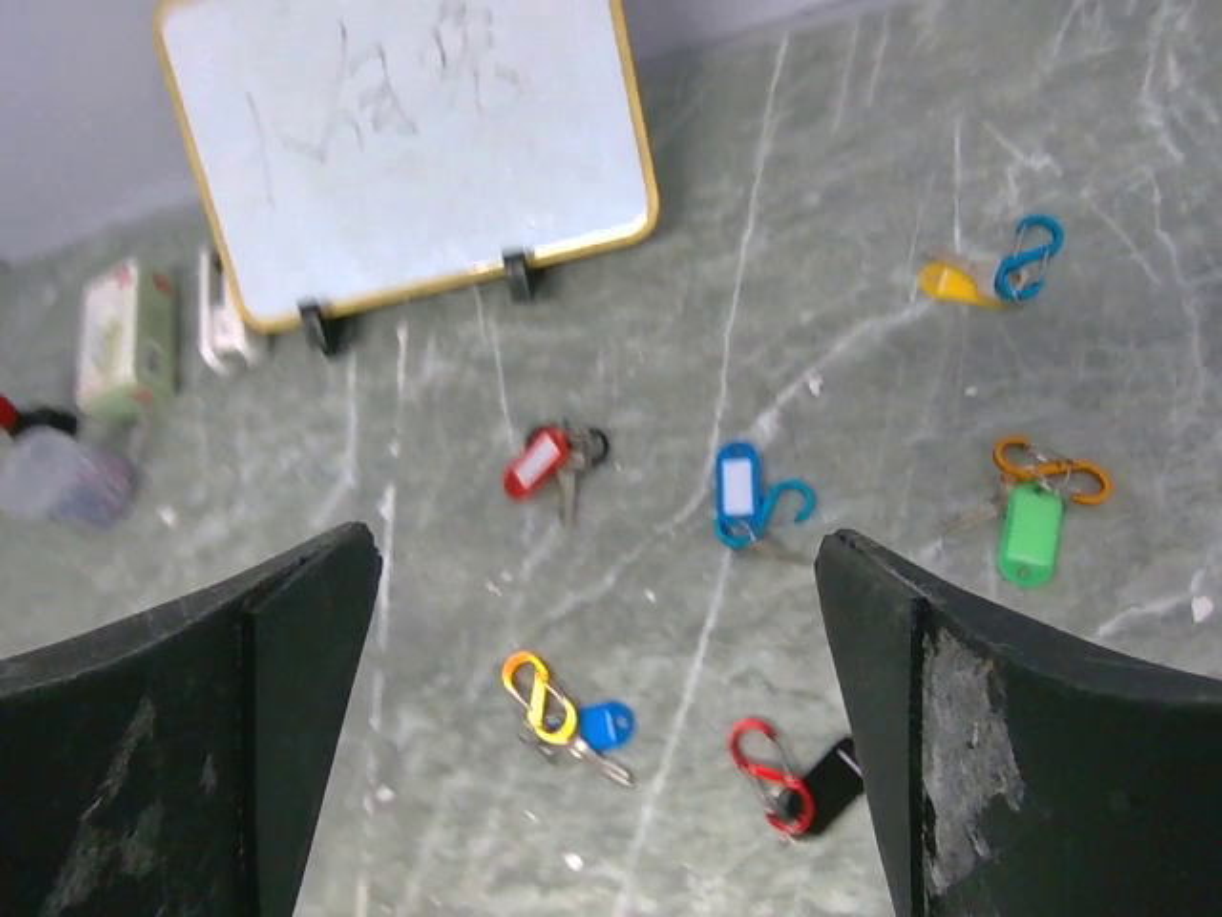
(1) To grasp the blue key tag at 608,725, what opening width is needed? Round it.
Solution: roughly 1 inch
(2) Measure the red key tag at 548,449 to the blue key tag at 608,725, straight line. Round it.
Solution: 6 inches or so.
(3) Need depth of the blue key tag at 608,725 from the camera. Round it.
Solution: Its depth is about 15 inches.
